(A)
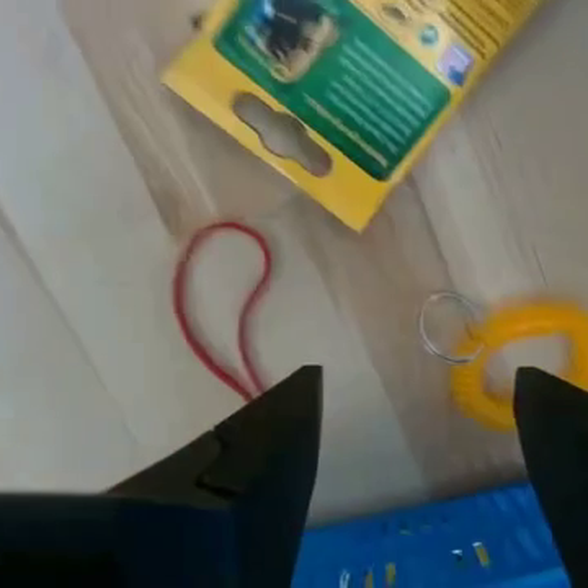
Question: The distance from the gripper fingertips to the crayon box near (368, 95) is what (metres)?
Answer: I'd put it at 0.089 metres.

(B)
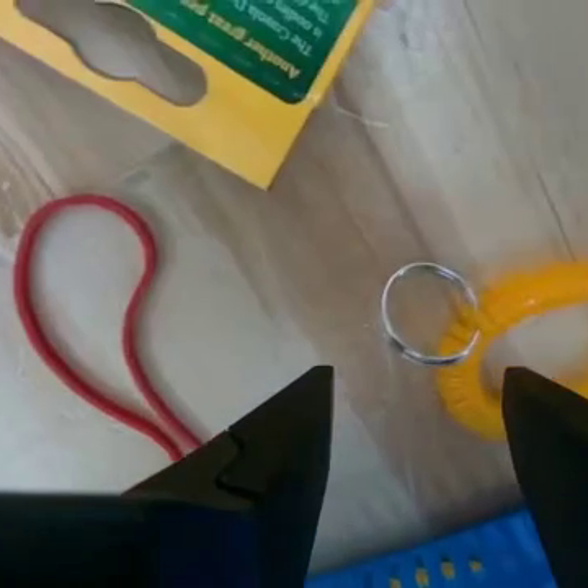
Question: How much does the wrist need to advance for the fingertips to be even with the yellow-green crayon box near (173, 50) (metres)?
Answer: Approx. 0.008 metres.

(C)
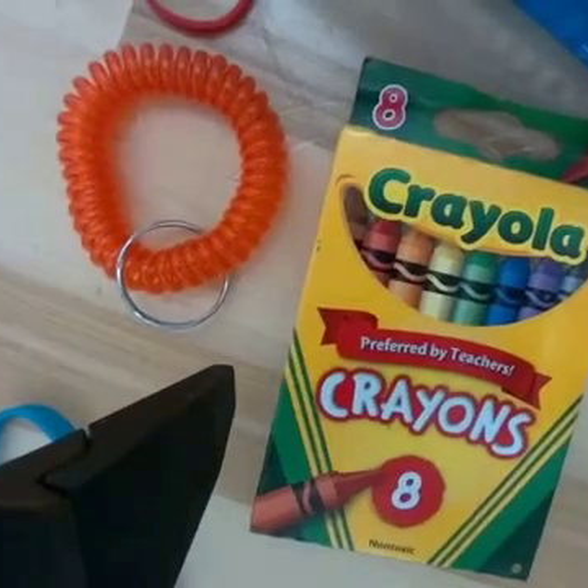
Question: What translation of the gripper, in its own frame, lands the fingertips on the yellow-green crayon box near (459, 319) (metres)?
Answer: I'd say 0.010 metres right, 0.008 metres up and 0.017 metres forward.

